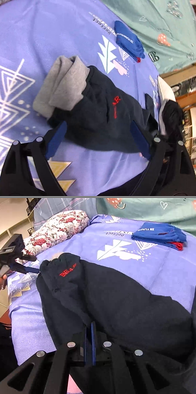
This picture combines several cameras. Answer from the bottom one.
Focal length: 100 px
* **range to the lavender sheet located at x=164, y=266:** 23.4cm.
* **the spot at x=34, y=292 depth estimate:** 25.7cm.
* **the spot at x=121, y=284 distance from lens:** 18.4cm.
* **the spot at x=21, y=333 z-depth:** 16.8cm.
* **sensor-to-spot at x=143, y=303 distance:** 15.0cm.
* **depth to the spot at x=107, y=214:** 58.4cm.
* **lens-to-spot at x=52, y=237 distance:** 52.2cm.
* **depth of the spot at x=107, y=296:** 17.2cm.
